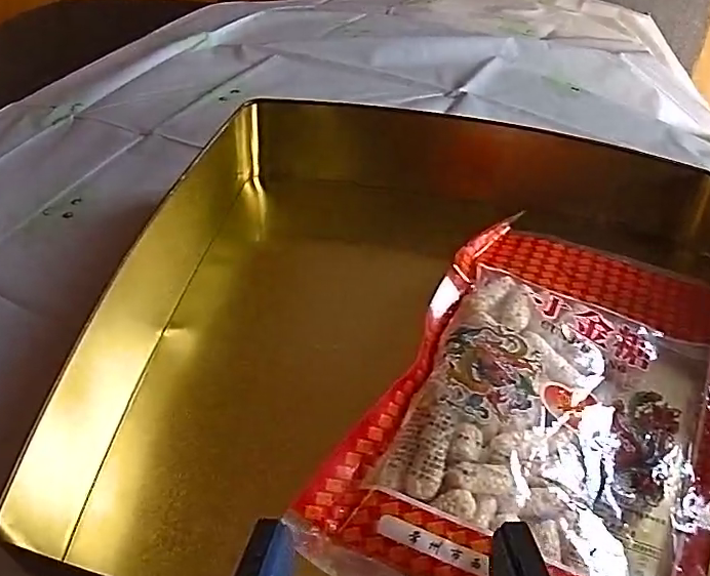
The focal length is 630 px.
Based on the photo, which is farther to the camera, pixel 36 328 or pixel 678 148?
pixel 678 148

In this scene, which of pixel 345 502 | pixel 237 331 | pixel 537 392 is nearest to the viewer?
pixel 345 502

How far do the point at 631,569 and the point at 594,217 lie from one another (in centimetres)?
21.7

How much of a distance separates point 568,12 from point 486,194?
0.523 metres

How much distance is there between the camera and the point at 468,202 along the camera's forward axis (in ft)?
1.166

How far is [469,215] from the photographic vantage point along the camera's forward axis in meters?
0.347

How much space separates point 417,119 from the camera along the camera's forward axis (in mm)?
337

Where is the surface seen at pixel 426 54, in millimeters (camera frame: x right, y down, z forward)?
(60, -206, 525)

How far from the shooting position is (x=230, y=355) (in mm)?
266

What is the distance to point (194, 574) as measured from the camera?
0.628 feet

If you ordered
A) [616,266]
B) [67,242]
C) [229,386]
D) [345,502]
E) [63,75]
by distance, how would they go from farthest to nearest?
1. [63,75]
2. [67,242]
3. [616,266]
4. [229,386]
5. [345,502]

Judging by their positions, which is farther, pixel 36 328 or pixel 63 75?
pixel 63 75

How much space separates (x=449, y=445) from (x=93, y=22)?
0.645 meters

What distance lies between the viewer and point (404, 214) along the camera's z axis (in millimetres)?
345

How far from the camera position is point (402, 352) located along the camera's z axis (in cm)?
27.1

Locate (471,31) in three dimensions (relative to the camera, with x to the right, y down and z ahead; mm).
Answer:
(116, -268, 607)

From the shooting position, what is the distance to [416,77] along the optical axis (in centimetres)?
49.2

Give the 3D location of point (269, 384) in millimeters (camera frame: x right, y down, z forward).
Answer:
(-35, 39, 254)

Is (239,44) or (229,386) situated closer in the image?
(229,386)

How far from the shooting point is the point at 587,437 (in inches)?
8.73

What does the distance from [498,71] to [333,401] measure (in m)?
0.376

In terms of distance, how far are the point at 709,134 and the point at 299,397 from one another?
46.3 centimetres

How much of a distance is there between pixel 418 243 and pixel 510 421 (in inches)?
5.12
